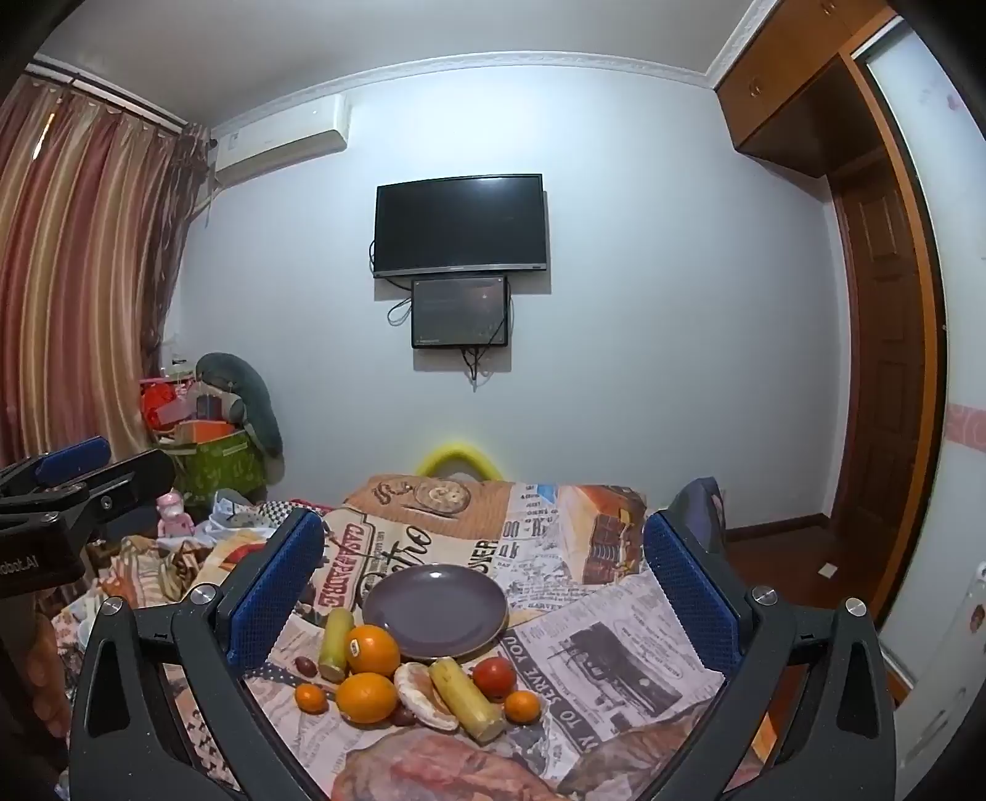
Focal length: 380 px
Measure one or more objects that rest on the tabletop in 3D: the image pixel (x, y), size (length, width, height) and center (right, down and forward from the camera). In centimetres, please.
1. orange fruit: [310, 698]; [3.4, 2.4, 2.7]; [-18.1, 30.7, 26.4] cm
2. yellow-green sugarcane piece: [482, 719]; [10.0, 3.3, 3.1]; [-2.7, 30.4, 29.7] cm
3. orange fruit: [367, 698]; [6.0, 4.1, 4.4]; [-12.1, 29.8, 27.1] cm
4. orange fruit: [520, 707]; [3.1, 2.5, 2.3]; [3.2, 31.0, 29.1] cm
5. peeled citrus segment: [415, 688]; [9.5, 4.1, 2.8]; [-7.1, 30.4, 29.7] cm

